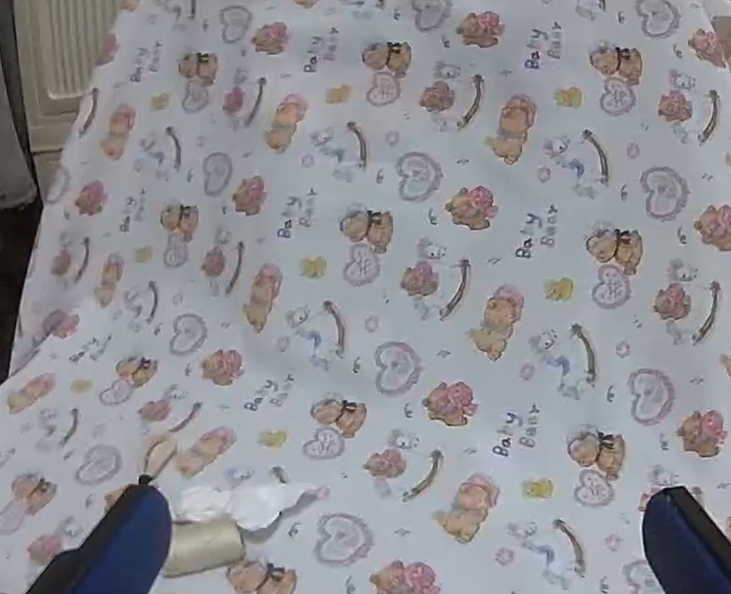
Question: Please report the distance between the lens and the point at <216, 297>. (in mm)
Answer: approximately 425 mm

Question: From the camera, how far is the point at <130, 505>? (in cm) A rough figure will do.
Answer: approximately 9 cm

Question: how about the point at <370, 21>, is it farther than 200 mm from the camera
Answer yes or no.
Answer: yes

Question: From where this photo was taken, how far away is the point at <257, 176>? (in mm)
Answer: approximately 412 mm

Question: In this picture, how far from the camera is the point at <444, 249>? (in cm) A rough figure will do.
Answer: approximately 37 cm

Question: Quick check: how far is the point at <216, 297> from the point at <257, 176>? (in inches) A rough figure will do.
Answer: approximately 4 in

